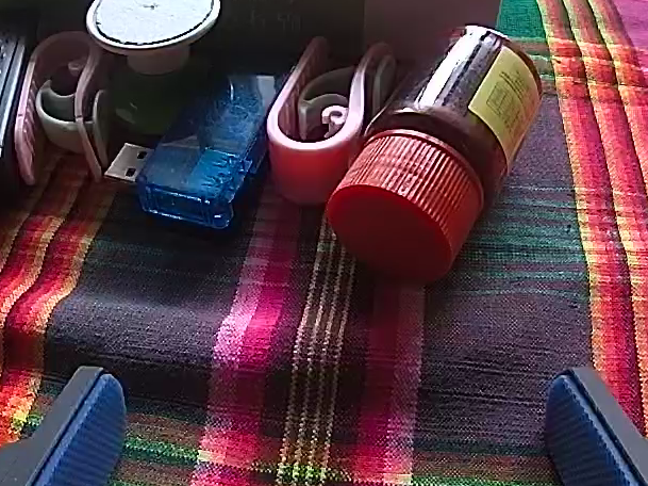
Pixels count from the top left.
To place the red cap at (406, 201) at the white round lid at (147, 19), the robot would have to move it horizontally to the left in the image.
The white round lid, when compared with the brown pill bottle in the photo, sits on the left.
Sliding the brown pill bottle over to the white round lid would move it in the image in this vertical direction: up.
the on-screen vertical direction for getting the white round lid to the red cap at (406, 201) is down
